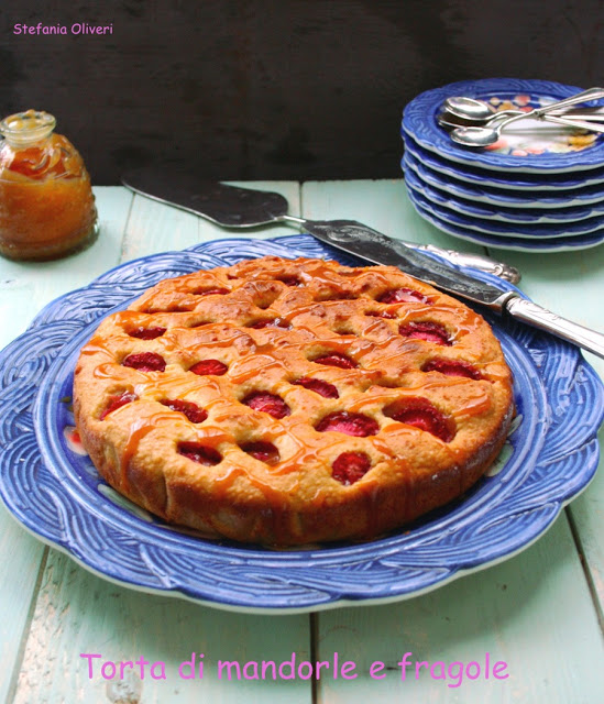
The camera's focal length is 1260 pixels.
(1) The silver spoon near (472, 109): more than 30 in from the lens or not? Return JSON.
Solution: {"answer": true}
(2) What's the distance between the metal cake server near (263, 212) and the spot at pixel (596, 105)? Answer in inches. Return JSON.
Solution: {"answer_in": 10.1}
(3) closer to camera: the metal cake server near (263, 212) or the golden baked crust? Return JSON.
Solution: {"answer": "golden baked crust"}
